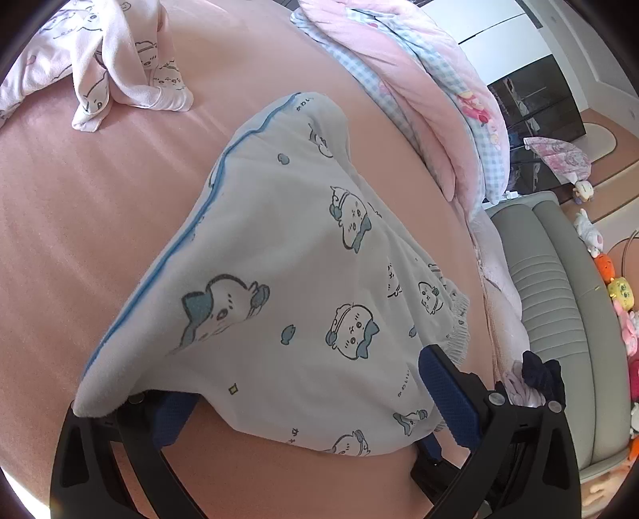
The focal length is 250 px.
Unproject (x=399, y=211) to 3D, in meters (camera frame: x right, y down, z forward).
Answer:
(0.118, -0.086, 0.323)

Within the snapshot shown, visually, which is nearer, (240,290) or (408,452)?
(240,290)

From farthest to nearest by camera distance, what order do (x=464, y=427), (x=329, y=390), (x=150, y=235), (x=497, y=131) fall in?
(x=497, y=131) > (x=329, y=390) > (x=150, y=235) > (x=464, y=427)

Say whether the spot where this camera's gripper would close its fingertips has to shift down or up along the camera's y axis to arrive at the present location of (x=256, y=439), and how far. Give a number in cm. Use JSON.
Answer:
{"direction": "down", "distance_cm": 4.8}

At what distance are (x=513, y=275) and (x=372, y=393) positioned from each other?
3.945ft

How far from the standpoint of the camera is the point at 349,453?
0.125 meters

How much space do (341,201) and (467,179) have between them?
671 millimetres

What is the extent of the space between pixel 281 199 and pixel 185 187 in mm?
61

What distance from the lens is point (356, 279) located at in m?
0.157

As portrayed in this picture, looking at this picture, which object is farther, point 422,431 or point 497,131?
point 497,131

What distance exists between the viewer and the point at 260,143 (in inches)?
4.93

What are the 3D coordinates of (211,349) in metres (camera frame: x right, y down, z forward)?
(-0.042, 0.031, 0.090)

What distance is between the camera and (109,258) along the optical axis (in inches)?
3.20

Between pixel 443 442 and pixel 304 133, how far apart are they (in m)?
0.342

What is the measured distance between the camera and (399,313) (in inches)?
7.54

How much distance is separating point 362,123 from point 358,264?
362 millimetres

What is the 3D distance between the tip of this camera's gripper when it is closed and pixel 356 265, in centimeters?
5.3

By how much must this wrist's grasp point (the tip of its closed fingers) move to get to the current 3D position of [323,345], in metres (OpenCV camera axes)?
(0.005, 0.005, 0.002)

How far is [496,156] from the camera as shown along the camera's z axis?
0.555 meters

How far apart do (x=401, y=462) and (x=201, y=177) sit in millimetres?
270

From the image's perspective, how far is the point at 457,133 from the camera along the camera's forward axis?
51.9 cm

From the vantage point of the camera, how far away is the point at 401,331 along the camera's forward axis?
189mm

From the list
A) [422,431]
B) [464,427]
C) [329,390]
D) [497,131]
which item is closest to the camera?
[464,427]

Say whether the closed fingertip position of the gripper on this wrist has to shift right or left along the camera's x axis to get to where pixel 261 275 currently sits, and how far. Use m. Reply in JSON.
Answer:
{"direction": "left", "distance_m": 0.020}

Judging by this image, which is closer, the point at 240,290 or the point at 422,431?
the point at 240,290

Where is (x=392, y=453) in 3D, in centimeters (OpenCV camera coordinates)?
(6.4, 15.0, 15.8)

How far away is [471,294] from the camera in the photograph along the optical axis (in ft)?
1.612
